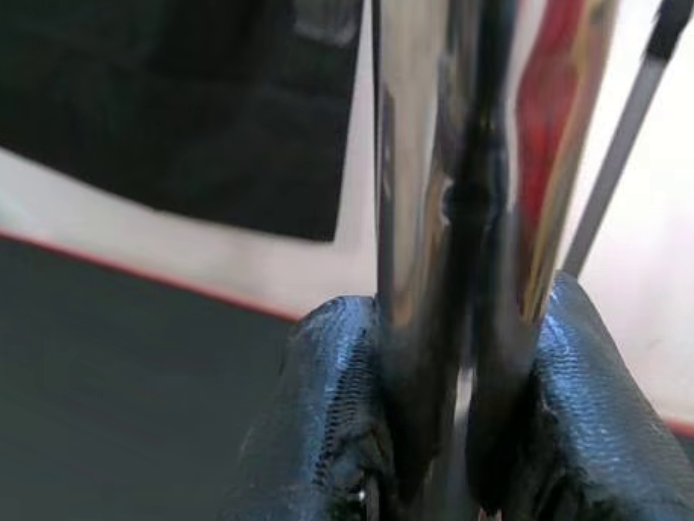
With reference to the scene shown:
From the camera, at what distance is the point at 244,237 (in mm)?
862

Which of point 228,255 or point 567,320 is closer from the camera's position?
point 567,320

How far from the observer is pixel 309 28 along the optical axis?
2.007ft

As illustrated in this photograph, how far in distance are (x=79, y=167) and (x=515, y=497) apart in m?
0.855

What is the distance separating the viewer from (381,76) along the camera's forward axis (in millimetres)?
63

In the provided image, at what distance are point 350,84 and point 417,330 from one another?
610mm

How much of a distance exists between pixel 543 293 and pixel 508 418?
0.016 metres

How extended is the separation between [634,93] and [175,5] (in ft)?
1.479

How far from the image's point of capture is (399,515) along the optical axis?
0.229 feet

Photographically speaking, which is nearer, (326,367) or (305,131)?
(326,367)

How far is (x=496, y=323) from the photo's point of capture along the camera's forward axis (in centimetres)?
6.2

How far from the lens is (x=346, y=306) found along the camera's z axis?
0.079m

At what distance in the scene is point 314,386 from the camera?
6.8cm

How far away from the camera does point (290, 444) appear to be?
6.3 centimetres

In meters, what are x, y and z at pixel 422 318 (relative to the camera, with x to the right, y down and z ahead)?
(0.008, 0.006, 0.064)

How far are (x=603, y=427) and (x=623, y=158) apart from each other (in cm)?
56.0

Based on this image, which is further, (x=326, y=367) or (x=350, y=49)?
(x=350, y=49)

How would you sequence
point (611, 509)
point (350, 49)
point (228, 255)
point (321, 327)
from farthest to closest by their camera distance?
point (228, 255)
point (350, 49)
point (321, 327)
point (611, 509)

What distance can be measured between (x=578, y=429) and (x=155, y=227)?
2.917 ft

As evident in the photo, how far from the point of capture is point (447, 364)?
6.5 centimetres

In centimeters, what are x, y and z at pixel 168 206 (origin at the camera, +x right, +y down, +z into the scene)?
(-23.4, -7.1, 81.5)

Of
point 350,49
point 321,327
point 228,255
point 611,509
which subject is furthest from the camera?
point 228,255

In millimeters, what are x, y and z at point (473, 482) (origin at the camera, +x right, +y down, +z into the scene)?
(15, 26, 73)
